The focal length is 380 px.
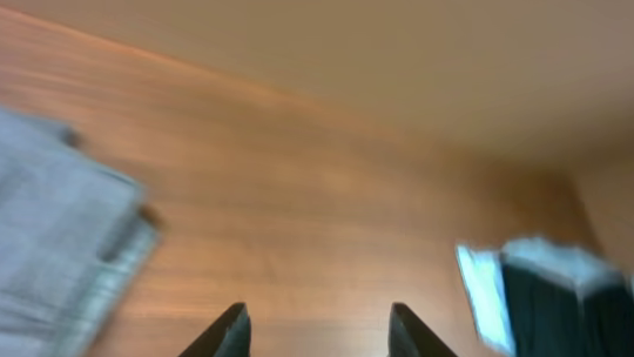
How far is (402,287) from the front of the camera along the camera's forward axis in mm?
582

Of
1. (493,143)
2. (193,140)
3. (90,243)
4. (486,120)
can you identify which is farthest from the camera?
(493,143)

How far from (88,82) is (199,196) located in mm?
208

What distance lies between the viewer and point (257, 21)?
1.760ft

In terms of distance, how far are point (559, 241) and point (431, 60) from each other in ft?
1.801

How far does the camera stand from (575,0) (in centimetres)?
51.9

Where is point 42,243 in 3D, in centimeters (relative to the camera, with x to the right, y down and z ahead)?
(-23.7, 5.6, 32.8)

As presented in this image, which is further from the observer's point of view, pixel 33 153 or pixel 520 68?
pixel 520 68

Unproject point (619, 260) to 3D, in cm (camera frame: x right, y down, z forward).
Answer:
(73.7, 19.9, 90.4)

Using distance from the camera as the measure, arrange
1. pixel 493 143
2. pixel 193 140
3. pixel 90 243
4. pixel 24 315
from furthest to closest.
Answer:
pixel 493 143
pixel 193 140
pixel 90 243
pixel 24 315

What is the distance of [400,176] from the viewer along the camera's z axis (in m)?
0.698

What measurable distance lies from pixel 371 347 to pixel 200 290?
242 mm

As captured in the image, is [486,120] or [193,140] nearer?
[193,140]

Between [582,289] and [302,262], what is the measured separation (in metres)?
0.629

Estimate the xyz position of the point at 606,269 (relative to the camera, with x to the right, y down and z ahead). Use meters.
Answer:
(0.659, 0.207, 0.844)

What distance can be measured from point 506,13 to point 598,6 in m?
0.126

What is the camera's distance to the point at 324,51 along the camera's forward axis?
0.590 meters

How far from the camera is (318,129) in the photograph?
656 mm

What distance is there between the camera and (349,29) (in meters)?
0.555

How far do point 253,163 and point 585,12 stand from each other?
1.718 feet

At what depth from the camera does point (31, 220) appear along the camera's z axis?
333 millimetres

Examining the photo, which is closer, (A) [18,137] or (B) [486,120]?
(A) [18,137]

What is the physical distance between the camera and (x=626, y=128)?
0.813 meters
